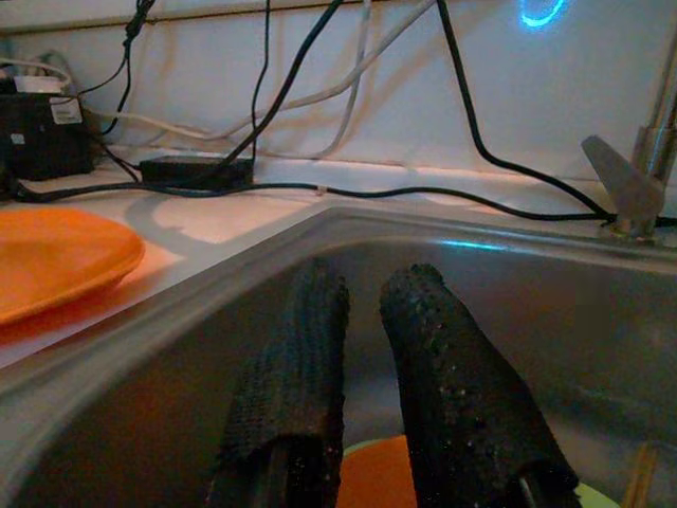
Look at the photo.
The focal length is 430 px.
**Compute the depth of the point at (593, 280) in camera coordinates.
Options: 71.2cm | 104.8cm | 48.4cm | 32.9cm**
32.9cm

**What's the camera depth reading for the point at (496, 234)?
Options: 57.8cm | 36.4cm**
36.4cm

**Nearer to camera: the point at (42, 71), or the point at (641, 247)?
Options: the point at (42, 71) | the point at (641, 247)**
the point at (641, 247)

